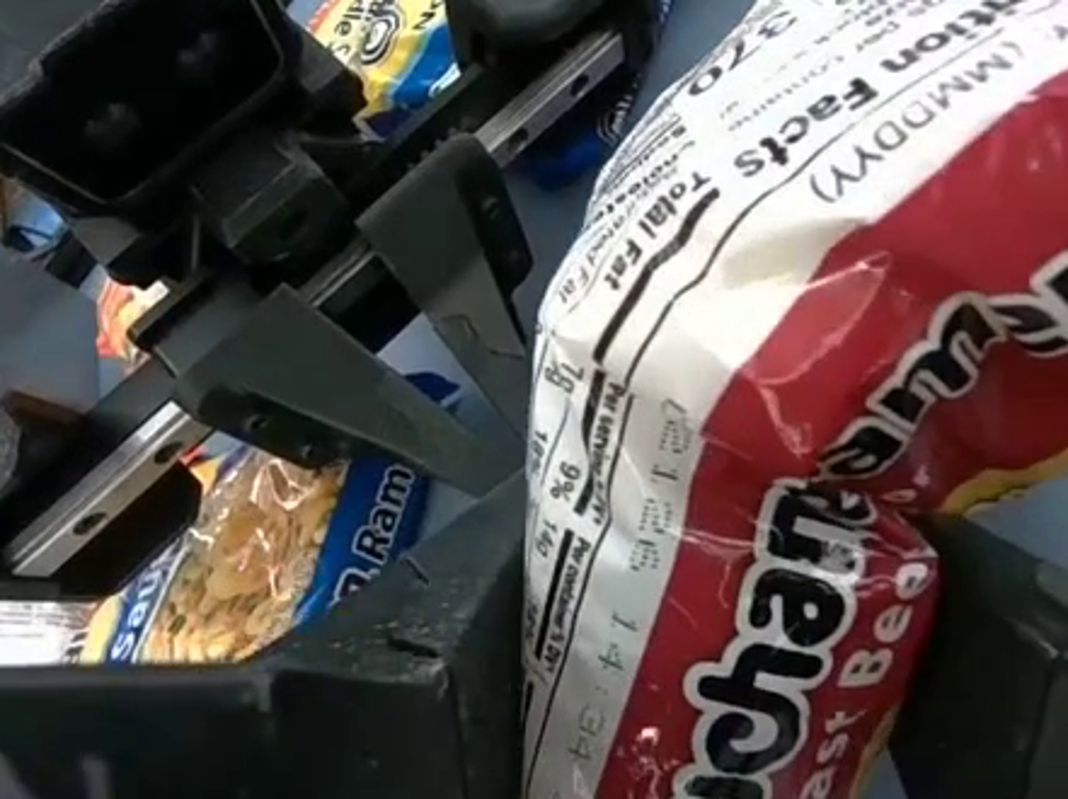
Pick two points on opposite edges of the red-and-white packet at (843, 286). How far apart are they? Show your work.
Real size ≈ 5.4 cm
Edges: (659, 104), (1038, 478)
Size in pixels = √((1038 − 659)² + (478 − 104)²) = 532 px
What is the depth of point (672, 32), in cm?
26.1
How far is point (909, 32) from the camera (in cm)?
7.2
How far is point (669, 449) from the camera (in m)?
0.071
